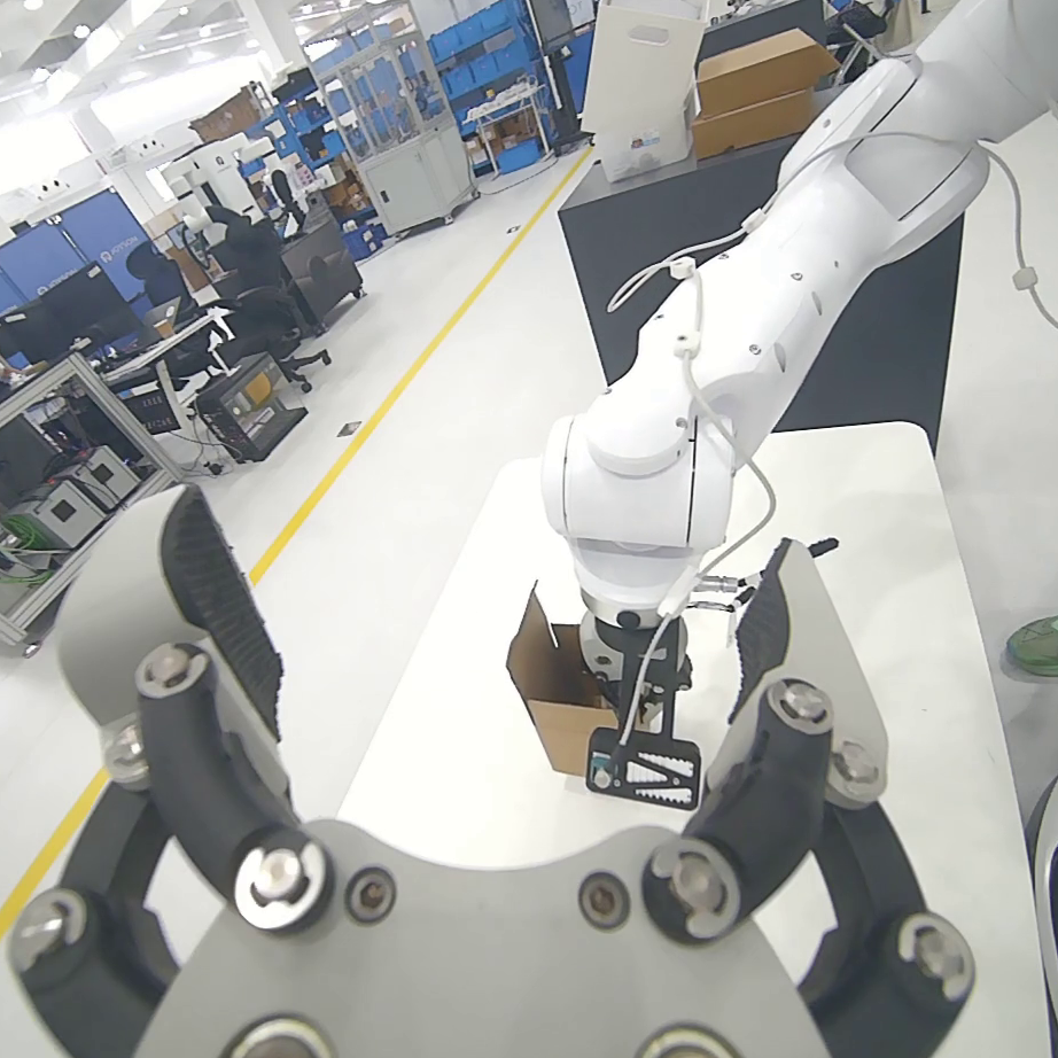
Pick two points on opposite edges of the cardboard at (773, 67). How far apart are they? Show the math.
Physical span ≈ 22.1 cm
Edge pixels: (699, 92), (827, 50)
Apparent span = sqrt((827 - 699)^2 + (92 - 50)^2) = 135 px
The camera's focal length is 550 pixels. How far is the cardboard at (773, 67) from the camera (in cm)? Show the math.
Distance = focal length * physical span / apparent span = 550 * 22.1 / 135 = 90.0 cm
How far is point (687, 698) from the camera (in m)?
0.546
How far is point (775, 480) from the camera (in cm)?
69.2
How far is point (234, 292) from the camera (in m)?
3.893
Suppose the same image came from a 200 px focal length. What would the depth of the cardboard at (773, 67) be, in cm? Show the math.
Distance = focal length * physical span / apparent span = 200 * 22.1 / 135 = 32.7 cm
